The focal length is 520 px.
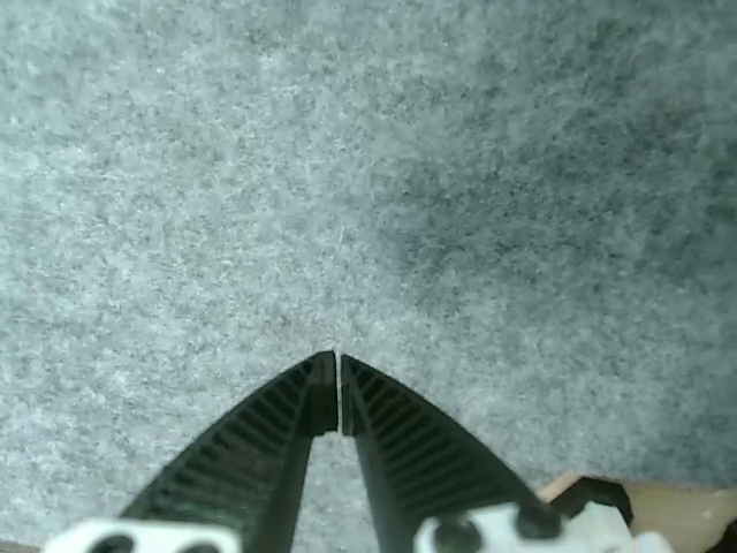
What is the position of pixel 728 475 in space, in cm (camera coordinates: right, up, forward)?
(11.4, -6.2, 16.4)

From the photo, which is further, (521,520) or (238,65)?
(238,65)

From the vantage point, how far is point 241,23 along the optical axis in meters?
0.141

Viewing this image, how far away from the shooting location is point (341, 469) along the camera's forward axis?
17.8 centimetres

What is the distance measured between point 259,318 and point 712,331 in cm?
13.5

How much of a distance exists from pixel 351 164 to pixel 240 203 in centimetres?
3.6

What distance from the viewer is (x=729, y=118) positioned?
0.443 feet

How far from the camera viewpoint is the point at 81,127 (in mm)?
154

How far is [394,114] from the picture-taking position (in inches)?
5.64

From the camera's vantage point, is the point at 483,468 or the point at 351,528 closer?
the point at 483,468

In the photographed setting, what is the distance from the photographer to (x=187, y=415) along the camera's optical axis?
0.586 feet

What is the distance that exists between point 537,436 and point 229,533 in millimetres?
116

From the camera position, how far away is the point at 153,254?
0.163 metres

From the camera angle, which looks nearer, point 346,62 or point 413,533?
point 413,533

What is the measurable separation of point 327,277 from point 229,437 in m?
0.069

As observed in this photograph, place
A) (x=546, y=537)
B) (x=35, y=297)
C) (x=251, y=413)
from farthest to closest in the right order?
1. (x=35, y=297)
2. (x=251, y=413)
3. (x=546, y=537)

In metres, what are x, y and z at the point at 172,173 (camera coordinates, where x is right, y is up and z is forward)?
(-0.058, 0.031, 0.155)

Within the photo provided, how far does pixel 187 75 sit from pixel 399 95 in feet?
0.196

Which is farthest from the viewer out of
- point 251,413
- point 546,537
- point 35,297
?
point 35,297

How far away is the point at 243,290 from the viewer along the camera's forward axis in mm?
163

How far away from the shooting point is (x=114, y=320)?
6.75 inches

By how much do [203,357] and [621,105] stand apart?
14.4 centimetres

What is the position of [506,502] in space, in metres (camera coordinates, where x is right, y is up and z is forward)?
(0.022, -0.035, 0.081)
